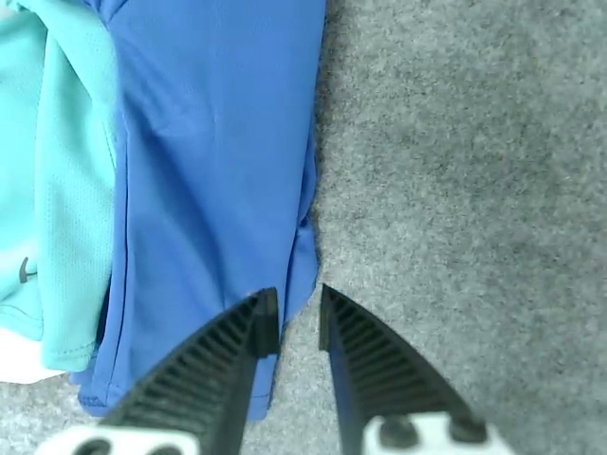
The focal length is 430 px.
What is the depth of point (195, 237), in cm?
18.9
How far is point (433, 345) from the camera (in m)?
0.248
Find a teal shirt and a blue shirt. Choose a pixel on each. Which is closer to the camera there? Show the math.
Teal shirt: pixel (58, 59), depth ≈ 16.1 cm
Blue shirt: pixel (215, 175), depth ≈ 18.4 cm
Compare the depths: 16.1 < 18.4
Closer: teal shirt
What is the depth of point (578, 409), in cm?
25.4
